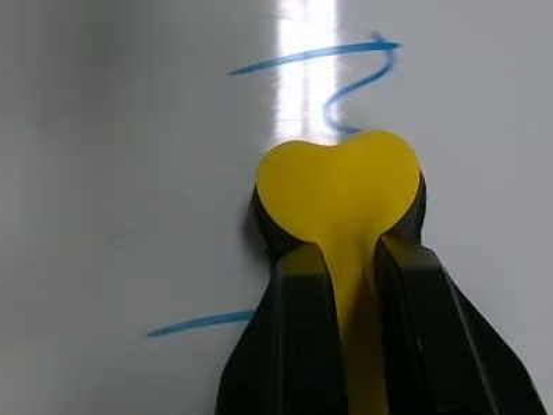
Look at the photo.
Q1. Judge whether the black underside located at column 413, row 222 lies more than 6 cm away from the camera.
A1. yes

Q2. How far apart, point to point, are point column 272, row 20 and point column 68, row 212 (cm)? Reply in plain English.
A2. The 3D distance between point column 272, row 20 and point column 68, row 212 comes to 6.1 cm.

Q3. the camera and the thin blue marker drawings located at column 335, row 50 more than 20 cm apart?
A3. no

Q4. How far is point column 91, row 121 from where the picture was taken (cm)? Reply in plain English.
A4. The distance from the camera to point column 91, row 121 is 11.6 cm.

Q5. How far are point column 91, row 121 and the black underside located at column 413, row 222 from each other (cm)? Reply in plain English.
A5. The 3D distance between point column 91, row 121 and the black underside located at column 413, row 222 comes to 6.9 cm.

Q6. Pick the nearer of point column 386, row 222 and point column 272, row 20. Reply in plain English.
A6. Between point column 386, row 222 and point column 272, row 20, the one that comes first in depth is point column 386, row 222.

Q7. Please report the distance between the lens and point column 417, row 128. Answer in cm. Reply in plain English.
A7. Along the camera's viewing axis, point column 417, row 128 is 12.7 cm out.

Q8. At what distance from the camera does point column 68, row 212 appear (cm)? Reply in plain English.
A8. In this image, the depth of point column 68, row 212 is roughly 11.2 cm.

